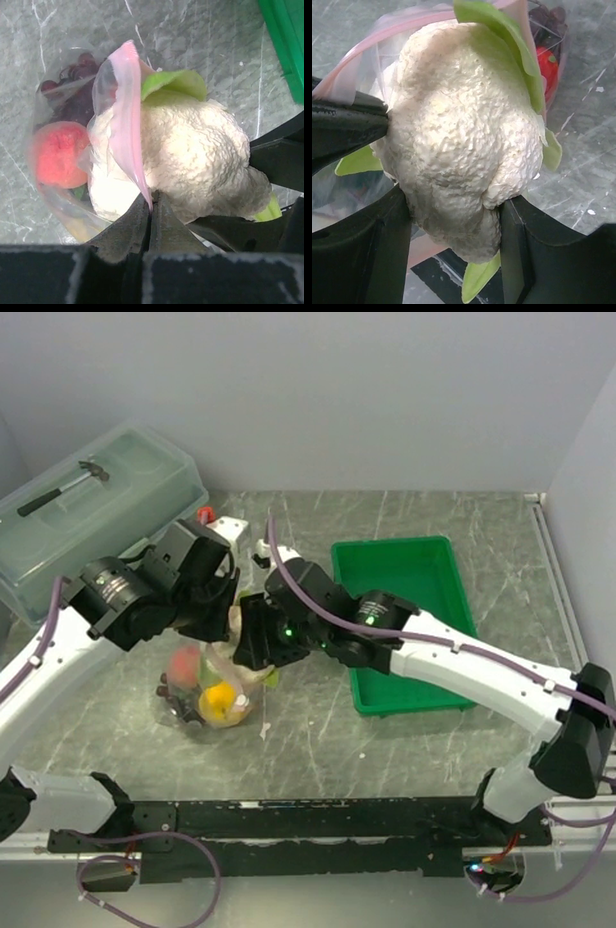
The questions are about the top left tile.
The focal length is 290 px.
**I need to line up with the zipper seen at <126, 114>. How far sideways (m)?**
0.013 left

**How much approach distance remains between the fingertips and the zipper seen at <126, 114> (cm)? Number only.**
2.2

